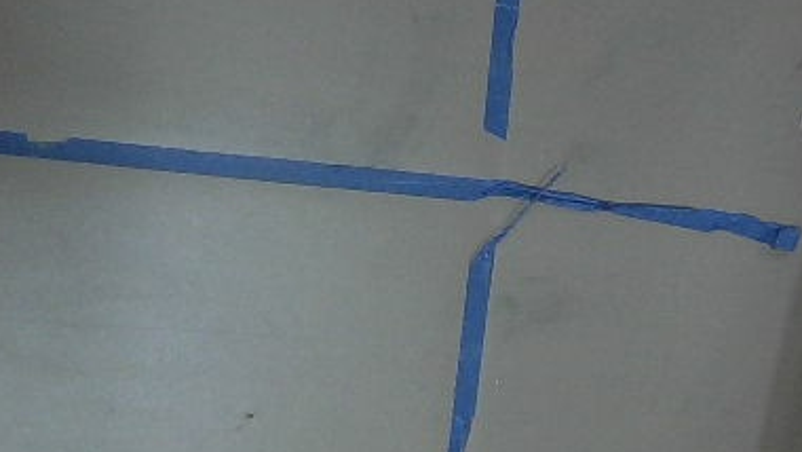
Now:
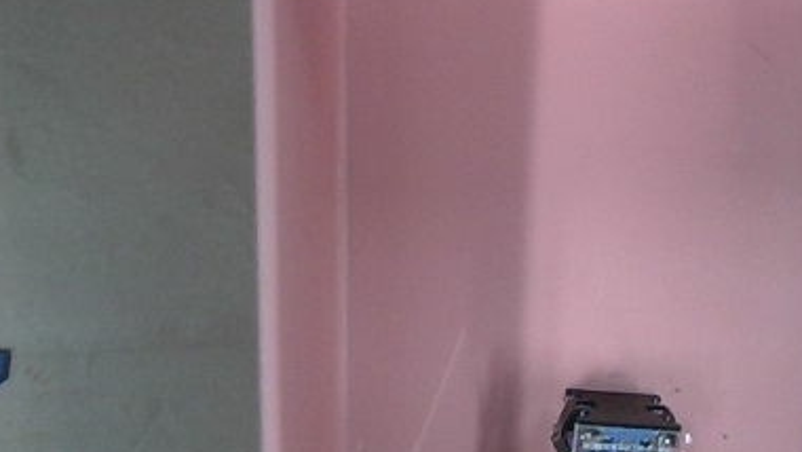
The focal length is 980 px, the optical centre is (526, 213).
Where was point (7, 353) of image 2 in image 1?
[800, 231]
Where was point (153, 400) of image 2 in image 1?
out of view
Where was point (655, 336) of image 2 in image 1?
out of view
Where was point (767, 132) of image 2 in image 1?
out of view
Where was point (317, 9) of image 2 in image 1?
out of view
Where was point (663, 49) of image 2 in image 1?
out of view
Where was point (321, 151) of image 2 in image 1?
out of view
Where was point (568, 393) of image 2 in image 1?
out of view
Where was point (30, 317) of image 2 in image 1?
out of view
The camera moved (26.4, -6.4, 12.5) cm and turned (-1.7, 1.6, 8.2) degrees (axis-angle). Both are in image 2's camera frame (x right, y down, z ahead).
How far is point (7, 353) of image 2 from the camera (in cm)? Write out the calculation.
Same point in image 1: (800, 231)
Lens distortion: small
Without the rotation = (800, 231) rotated by (1.7, -1.6, -8.2) degrees = (769, 165)
Disparity in x = 769 - 7 = 762 px
Pixels from centre = 769 - 526 = 243 px
Depth = (focal length × move right - pixels from centre × move ahead) / disparity = (980 × 26.4 - 243 × 12.5) / 762 = (25872 - 3037.5) / 762 = 22834.5 / 762 = 30.0 cm
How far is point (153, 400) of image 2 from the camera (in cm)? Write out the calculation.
Same point in image 1: out of view, so can't triangulate
Depth by eye ≈ 30.7 cm
